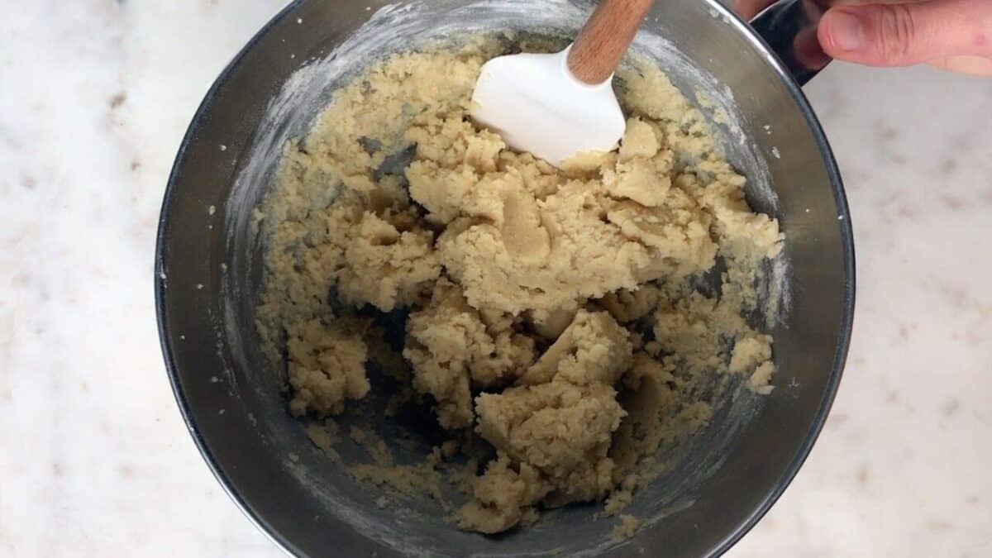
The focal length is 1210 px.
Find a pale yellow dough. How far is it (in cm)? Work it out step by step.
Pixel: (511, 282)
Opposite edges: (261, 207), (773, 365)
Size in pixels = √((773 − 261)² + (365 − 207)²) = 536 px
Actual size ≈ 17.5 cm
Distance = focal length × actual size / size in pixels = 1210 × 17.5 / 536 = 39.5 cm
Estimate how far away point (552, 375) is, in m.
0.40
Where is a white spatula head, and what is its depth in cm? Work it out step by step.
Pixel: (546, 107)
Opposite edges: (477, 84), (622, 132)
Size in pixels = √((622 − 477)² + (132 − 84)²) = 153 px
Actual size ≈ 4.8 cm
Distance = focal length × actual size / size in pixels = 1210 × 4.8 / 153 = 38.0 cm
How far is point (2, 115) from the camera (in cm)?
42.9
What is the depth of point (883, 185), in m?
0.43
